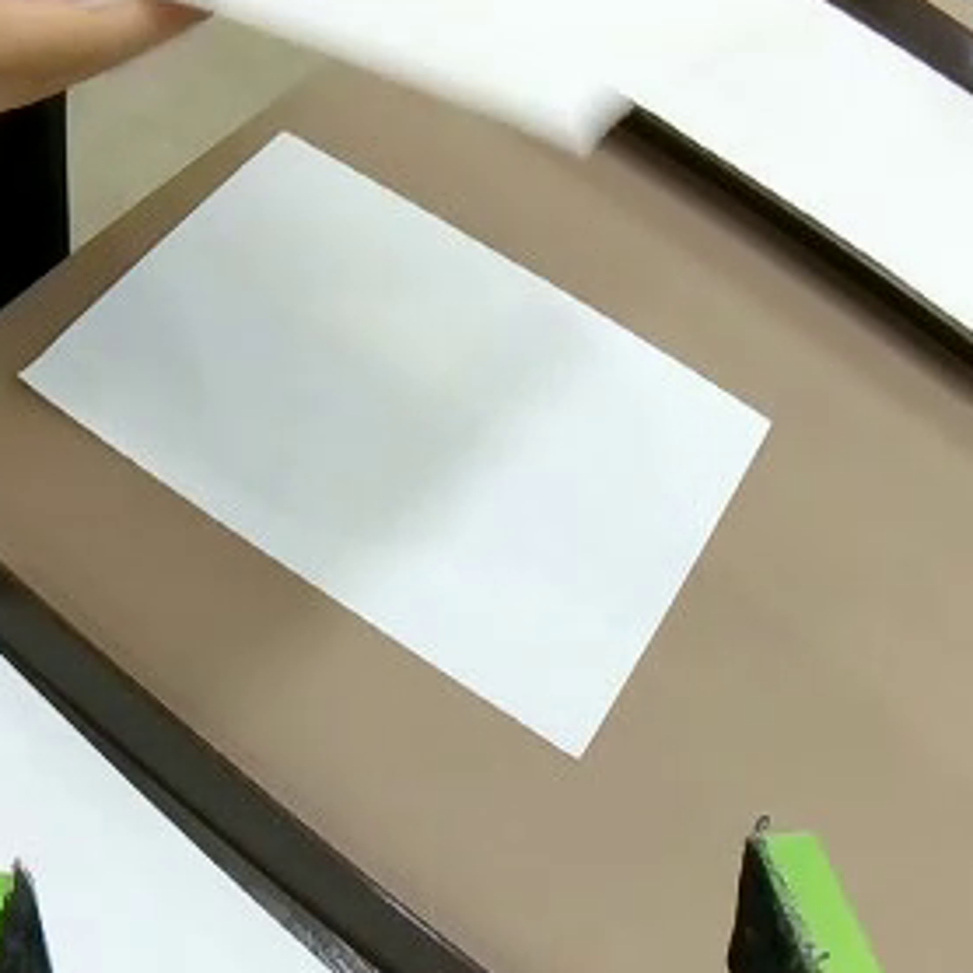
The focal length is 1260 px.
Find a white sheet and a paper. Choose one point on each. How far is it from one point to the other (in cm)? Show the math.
White sheet: pixel (810, 103), depth ≈ 72.1 cm
Paper: pixel (460, 453), depth ≈ 57.0 cm
Gap across the image ≈ 32.9 cm
Depth gap = 72.1 − 57.0 = 15.1 cm
Total distance = √(gap across the image² + depth gap²) = √(32.9² + 15.1²) = 36.2 cm
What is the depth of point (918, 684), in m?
0.537
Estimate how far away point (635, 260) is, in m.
0.643
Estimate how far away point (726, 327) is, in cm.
62.7
